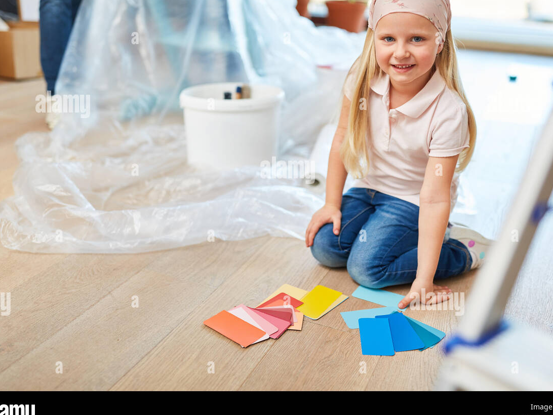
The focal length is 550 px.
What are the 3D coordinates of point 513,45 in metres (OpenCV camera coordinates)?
(1.73, -1.18, 3.98)

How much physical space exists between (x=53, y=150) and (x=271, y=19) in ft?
2.77

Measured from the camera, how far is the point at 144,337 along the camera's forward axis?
96 centimetres

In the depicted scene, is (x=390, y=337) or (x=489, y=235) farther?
(x=489, y=235)

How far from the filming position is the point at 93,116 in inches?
72.3

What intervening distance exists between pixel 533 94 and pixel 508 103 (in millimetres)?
322

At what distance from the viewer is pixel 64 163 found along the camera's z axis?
58.6 inches

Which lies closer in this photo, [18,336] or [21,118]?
[18,336]

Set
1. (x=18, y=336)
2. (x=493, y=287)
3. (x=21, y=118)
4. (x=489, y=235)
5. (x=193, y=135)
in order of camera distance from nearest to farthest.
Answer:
(x=493, y=287) < (x=18, y=336) < (x=489, y=235) < (x=193, y=135) < (x=21, y=118)

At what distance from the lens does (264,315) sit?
101 centimetres

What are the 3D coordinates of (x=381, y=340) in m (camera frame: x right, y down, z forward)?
(0.18, 0.23, 0.95)

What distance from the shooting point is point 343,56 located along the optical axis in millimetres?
2113

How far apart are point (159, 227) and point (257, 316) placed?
14.9 inches

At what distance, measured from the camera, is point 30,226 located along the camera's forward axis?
1258 millimetres

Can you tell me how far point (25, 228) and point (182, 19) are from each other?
986mm

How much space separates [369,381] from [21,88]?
90.0 inches

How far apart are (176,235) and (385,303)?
0.49 metres

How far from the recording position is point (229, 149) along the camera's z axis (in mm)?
1606

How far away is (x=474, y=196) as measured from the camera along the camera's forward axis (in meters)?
1.56

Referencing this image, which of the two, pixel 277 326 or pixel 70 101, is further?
pixel 70 101

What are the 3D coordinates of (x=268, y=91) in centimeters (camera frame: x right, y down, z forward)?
(-2, -36, 170)

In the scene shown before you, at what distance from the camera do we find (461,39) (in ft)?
13.2

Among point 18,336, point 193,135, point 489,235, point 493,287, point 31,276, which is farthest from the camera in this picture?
point 193,135
